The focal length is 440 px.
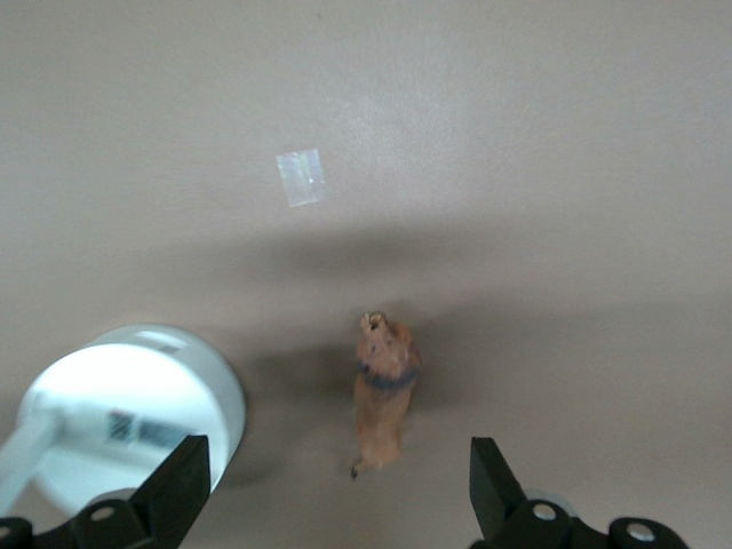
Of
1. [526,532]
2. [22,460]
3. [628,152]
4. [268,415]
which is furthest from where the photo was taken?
[268,415]

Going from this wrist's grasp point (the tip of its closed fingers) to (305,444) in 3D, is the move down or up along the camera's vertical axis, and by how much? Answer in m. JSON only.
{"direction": "down", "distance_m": 0.047}

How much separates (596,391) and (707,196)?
0.137 m

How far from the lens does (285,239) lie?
0.264 metres

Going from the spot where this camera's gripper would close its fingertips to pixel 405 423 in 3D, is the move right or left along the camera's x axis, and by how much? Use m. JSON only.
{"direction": "right", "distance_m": 0.034}

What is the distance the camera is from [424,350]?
0.280 m

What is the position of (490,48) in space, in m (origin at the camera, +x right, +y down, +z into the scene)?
(0.067, -0.128, 0.244)

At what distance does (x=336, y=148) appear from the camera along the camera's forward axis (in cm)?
25.4

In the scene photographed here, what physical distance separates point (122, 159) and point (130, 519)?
0.214 metres

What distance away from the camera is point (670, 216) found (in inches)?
10.42

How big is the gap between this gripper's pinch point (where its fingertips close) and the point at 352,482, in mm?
154

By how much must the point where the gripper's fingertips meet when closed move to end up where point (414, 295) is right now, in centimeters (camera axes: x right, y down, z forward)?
(3.8, -5.2, 10.8)

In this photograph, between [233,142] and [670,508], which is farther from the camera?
[670,508]

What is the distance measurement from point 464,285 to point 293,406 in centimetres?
13.4

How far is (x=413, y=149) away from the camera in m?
0.254

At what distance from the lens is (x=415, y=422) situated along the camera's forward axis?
11.43 inches

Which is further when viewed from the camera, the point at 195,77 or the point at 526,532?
the point at 195,77

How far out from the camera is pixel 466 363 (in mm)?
282

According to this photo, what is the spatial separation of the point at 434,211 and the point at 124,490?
245 mm

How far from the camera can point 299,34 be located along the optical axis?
0.241m

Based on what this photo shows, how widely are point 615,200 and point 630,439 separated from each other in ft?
0.527

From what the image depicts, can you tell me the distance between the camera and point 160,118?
0.249m

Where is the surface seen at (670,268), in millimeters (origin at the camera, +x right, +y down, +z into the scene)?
(186, -7, 271)

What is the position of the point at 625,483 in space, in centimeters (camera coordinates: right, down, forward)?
(17.6, 14.0, 30.2)

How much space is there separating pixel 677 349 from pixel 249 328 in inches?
10.74

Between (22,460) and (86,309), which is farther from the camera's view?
(86,309)

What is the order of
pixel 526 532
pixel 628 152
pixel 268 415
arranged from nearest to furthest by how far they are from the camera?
pixel 526 532 → pixel 628 152 → pixel 268 415
